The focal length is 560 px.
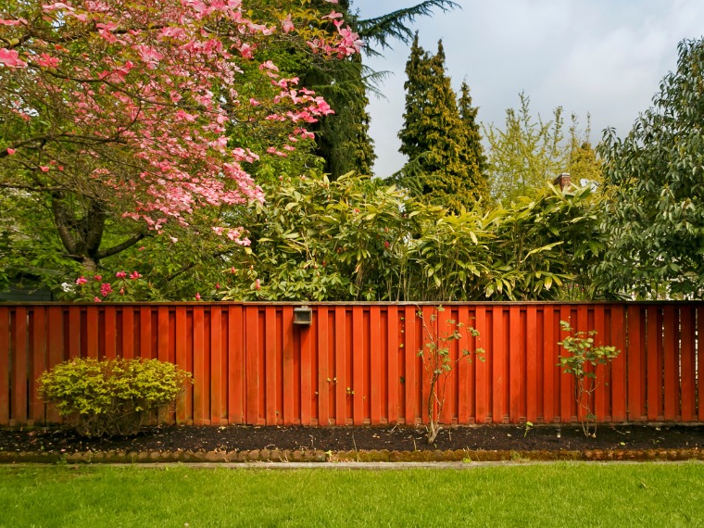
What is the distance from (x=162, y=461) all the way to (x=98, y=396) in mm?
753

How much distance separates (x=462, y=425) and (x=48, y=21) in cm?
429

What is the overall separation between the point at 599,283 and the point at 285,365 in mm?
2990

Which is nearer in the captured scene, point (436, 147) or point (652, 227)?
point (652, 227)

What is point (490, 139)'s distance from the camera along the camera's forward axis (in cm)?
1656

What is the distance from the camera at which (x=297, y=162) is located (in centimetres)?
917

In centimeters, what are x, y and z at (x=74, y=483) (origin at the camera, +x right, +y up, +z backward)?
(-182, -145, -392)

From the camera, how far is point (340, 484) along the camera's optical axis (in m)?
3.73

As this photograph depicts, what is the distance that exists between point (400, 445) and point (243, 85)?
523 centimetres

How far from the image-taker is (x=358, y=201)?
5670 mm

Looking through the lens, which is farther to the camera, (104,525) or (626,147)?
(626,147)

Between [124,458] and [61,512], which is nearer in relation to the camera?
[61,512]

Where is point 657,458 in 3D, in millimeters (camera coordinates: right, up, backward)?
(2306, -1471, -4019)

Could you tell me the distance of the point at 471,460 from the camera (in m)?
4.12

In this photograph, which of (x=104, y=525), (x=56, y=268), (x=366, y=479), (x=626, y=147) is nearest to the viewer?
(x=104, y=525)

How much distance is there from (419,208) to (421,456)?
2244 millimetres

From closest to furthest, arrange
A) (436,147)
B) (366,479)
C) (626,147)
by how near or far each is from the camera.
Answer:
(366,479) < (626,147) < (436,147)

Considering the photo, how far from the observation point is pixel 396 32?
12088 millimetres

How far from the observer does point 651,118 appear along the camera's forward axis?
4.53 m

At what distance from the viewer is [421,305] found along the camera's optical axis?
503 centimetres

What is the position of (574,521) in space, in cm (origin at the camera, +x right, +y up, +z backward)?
(123, -142, -299)

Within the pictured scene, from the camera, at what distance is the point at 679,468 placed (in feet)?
12.4

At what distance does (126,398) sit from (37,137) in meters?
2.05
